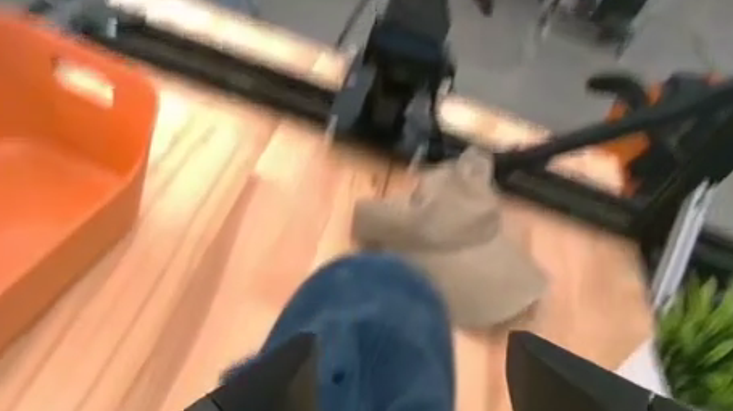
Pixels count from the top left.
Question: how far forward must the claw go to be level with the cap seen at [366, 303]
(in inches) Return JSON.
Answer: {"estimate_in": 10}

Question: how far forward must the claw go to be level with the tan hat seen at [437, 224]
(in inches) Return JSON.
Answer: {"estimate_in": 16}

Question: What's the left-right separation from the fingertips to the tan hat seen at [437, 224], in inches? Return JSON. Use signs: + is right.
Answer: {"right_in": 2}

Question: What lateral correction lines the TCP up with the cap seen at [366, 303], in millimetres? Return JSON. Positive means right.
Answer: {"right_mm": -13}

